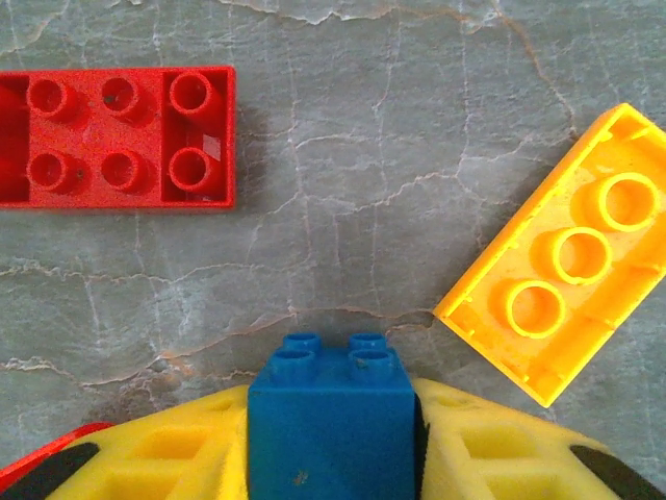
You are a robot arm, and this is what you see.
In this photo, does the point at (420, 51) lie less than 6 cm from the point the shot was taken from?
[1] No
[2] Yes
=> [1] No
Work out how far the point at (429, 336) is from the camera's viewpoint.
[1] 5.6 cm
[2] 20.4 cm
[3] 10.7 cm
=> [3] 10.7 cm
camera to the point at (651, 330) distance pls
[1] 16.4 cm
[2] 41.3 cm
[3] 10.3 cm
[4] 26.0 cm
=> [3] 10.3 cm
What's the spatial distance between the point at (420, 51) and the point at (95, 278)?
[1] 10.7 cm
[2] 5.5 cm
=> [1] 10.7 cm
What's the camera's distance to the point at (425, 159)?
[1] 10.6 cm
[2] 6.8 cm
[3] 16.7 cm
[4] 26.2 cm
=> [1] 10.6 cm
